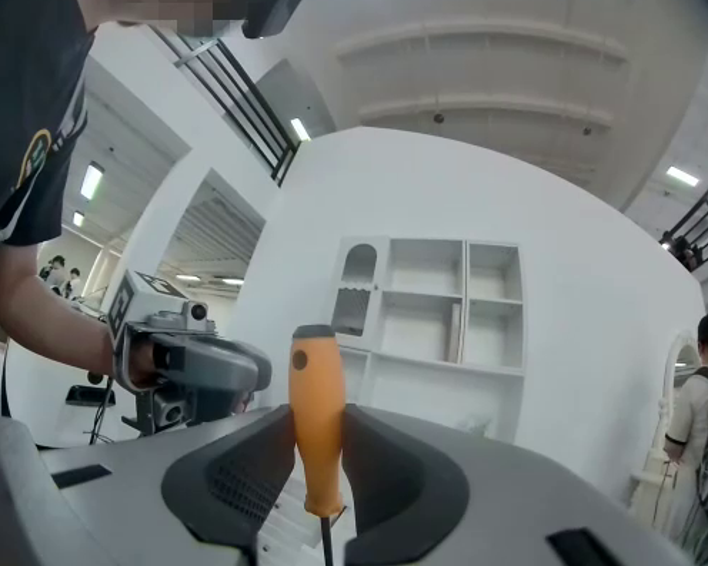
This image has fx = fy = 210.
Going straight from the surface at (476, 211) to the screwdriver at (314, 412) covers 170 cm.
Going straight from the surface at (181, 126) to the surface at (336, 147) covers 158 cm.
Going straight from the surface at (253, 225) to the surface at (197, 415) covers 241 cm.
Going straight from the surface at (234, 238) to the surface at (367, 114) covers 400 cm.
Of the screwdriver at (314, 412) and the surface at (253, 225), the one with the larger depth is the surface at (253, 225).
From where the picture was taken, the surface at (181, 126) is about 110 cm away.
